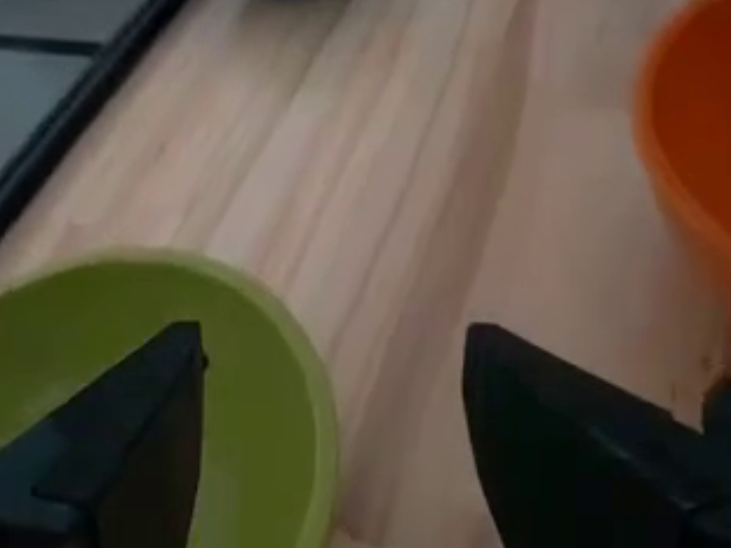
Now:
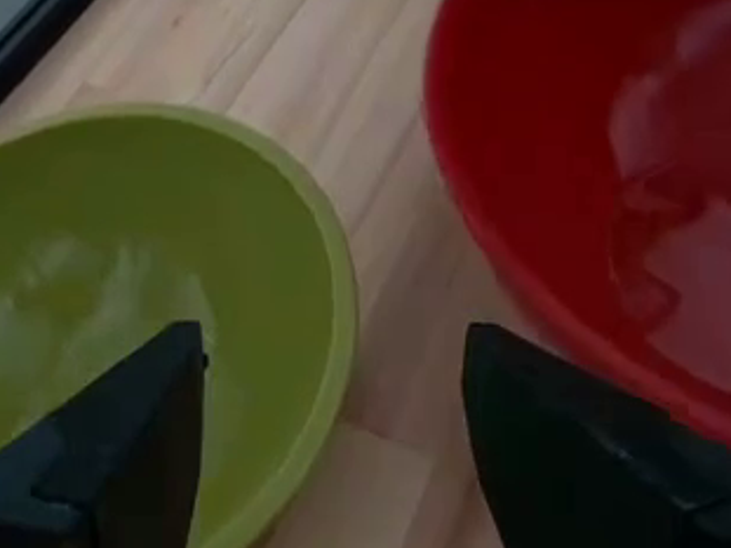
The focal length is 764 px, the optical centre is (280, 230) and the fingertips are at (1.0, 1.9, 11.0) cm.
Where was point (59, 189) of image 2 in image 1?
[51, 335]
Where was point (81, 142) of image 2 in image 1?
[69, 289]
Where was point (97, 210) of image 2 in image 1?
[87, 352]
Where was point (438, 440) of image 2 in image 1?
[436, 544]
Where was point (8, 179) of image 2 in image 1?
out of view
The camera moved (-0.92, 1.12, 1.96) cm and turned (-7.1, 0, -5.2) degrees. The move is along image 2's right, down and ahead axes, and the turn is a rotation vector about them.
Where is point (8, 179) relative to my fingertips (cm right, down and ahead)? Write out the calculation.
Same point in image 1: out of view, so can't triangulate
Depth by eye ≈ 30.7 cm
Right of the camera = (x - centre x) * depth / focal length = (8 - 280) * 30.7 / 764 = -10.9 cm
Down from the camera = (y - centre y) * depth / focal length = (179 - 230) * 30.7 / 764 = -2.0 cm
From the fingertips = (right, down, depth) - fingertips = (-10.9, -2.0, 30.7) - (1.0, 1.9, 11.0) = (-11.9, -3.9, 19.7) cm
Would closing now pinch that exact spot? no
